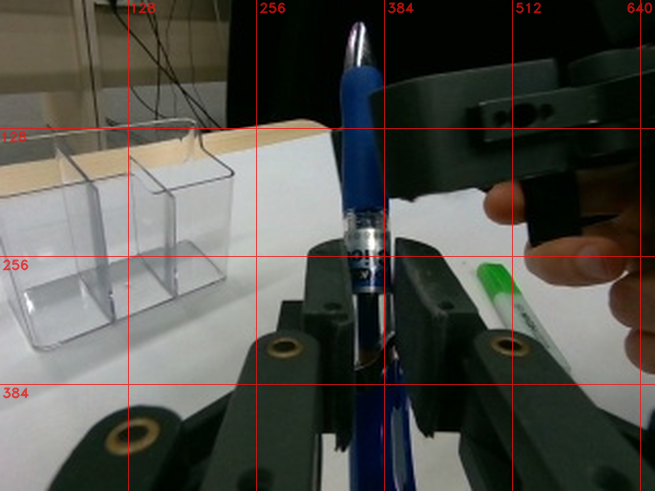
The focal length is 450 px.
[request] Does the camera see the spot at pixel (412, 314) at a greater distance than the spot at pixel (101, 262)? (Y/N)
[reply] N
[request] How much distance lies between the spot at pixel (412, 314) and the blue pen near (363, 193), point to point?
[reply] 1.1 inches
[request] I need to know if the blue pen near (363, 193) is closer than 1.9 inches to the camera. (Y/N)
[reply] N
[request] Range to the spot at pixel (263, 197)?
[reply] 17.3 inches
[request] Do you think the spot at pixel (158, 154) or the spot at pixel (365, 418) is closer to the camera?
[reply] The spot at pixel (365, 418)
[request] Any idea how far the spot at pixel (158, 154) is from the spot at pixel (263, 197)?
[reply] 5.9 inches
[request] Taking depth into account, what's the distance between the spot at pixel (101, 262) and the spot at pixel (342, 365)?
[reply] 8.6 inches
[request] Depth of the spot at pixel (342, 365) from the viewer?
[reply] 2.8 inches
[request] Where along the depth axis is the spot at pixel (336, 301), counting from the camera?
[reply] 2.9 inches
